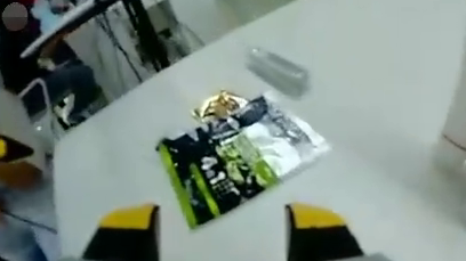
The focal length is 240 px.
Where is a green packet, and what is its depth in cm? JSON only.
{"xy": [229, 160], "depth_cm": 24.6}
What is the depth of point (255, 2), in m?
3.005
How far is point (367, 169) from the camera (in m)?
0.189
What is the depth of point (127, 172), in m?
0.274
